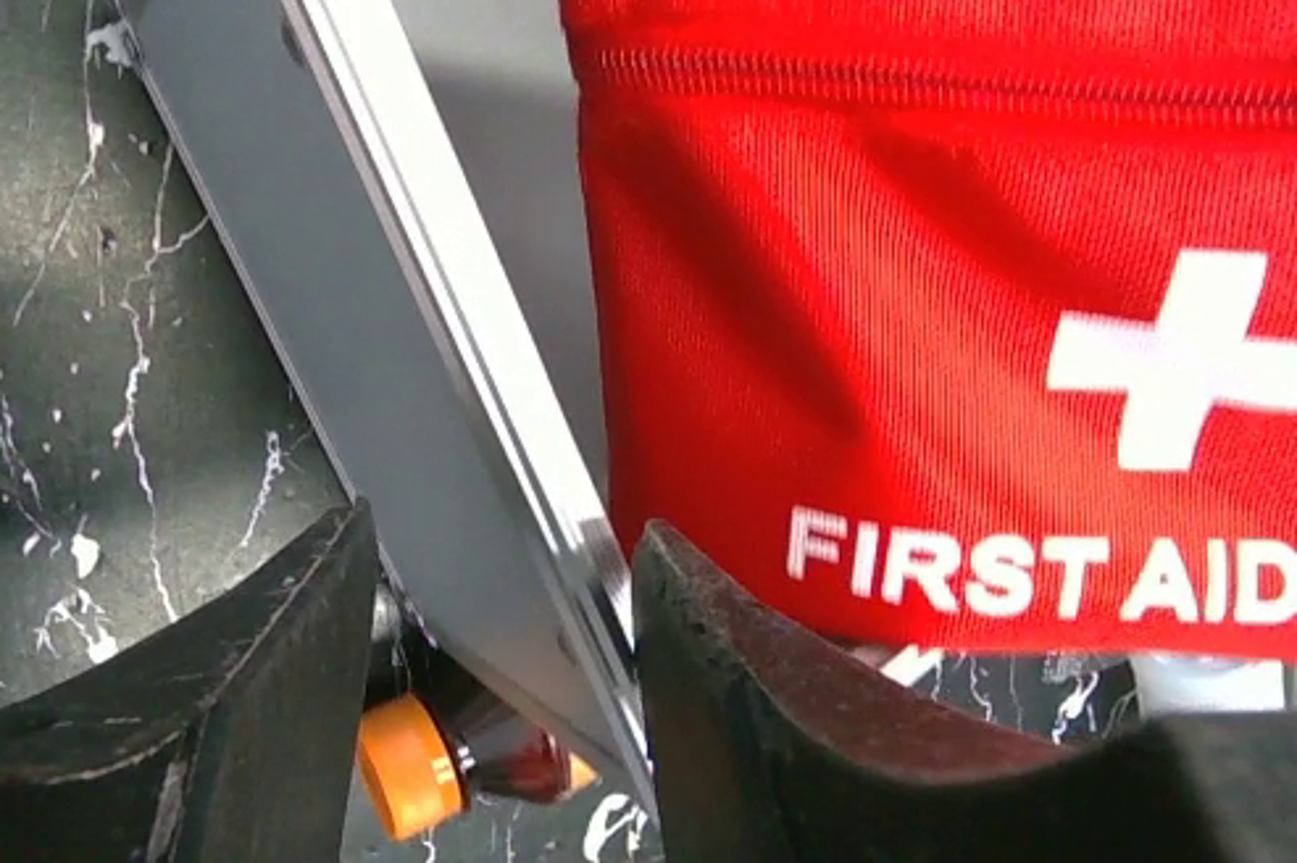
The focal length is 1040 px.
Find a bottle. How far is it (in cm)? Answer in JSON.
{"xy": [443, 745], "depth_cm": 22.3}
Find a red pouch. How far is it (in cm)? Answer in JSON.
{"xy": [977, 180], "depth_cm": 14.6}
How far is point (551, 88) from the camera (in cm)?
25.4
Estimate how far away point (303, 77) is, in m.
0.147
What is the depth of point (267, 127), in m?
0.172
